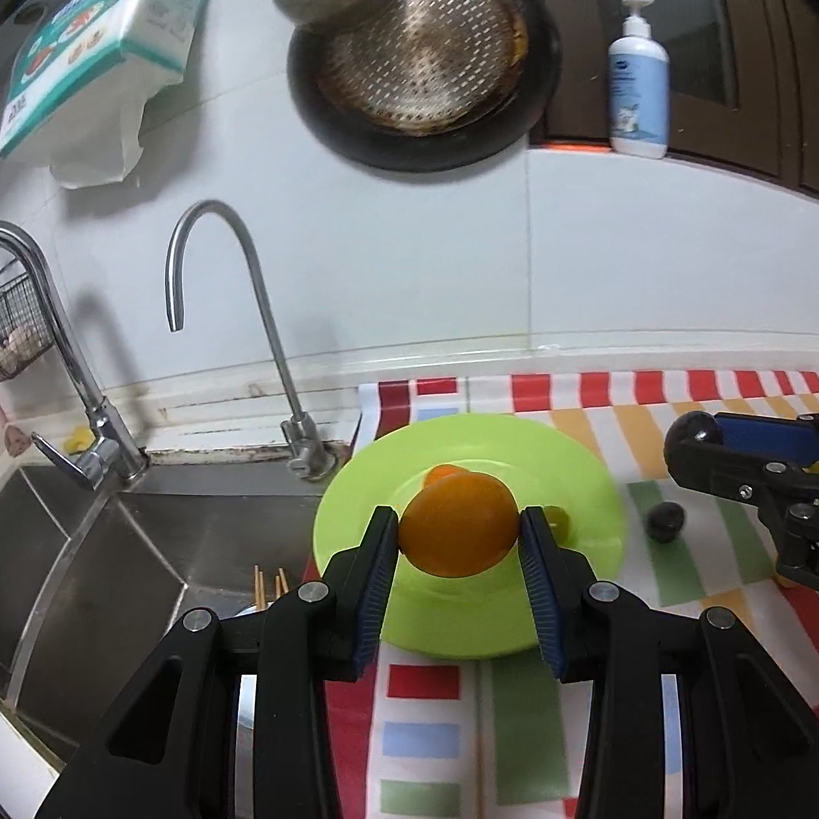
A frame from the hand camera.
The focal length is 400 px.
Which piece, left or right, would the orange fruit at (460, 524) land in if the picture were sliced top to bottom at a point between the bottle at (630, 125) and the orange fruit at (460, 524)?
Left.
Suppose the bottle at (630, 125) stays put and the orange fruit at (460, 524) gets nudged toward it. Seen from the camera, does the orange fruit at (460, 524) slide left or right?
Right.
Which of the bottle at (630, 125) or the orange fruit at (460, 524) survives longer if the picture is cropped downward from its top?
The orange fruit.
Scrolling through this picture from its upper end, which of the orange fruit at (460, 524) or the bottle at (630, 125) do you come across first?
The bottle.
If the camera may only move in a straight line, which of the bottle at (630, 125) or the orange fruit at (460, 524) is the longer trip to bump?
The bottle.
